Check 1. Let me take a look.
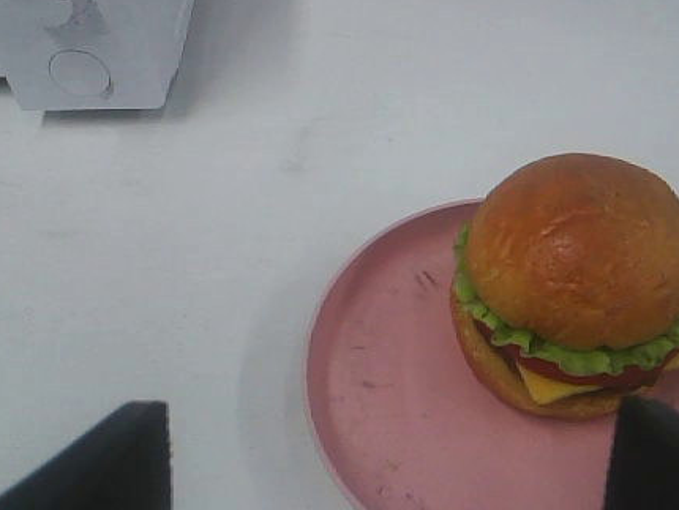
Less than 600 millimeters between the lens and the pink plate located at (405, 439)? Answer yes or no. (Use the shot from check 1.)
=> yes
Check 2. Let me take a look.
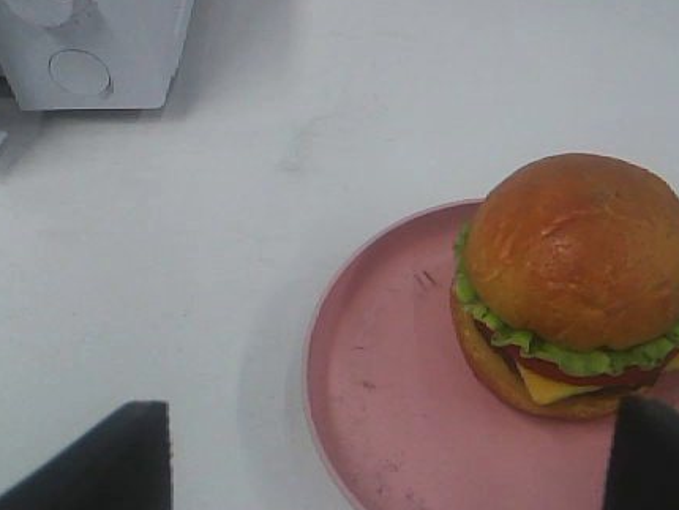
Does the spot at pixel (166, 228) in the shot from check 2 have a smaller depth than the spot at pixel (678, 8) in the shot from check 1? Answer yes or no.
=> yes
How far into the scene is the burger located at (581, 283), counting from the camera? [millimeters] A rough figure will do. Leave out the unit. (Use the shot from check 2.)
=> 321
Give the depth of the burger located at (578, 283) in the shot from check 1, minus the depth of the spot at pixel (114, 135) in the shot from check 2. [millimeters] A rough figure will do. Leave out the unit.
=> -213
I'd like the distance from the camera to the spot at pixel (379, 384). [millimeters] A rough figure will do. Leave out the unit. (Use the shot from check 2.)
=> 395
